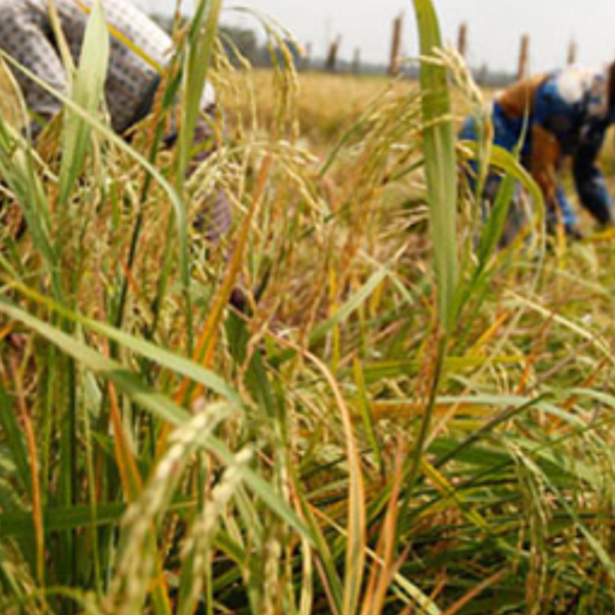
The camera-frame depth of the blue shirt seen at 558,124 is 2.84 m.
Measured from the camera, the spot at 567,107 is 2.79 m away.
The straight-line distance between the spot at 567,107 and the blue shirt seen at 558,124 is 0.06 m.
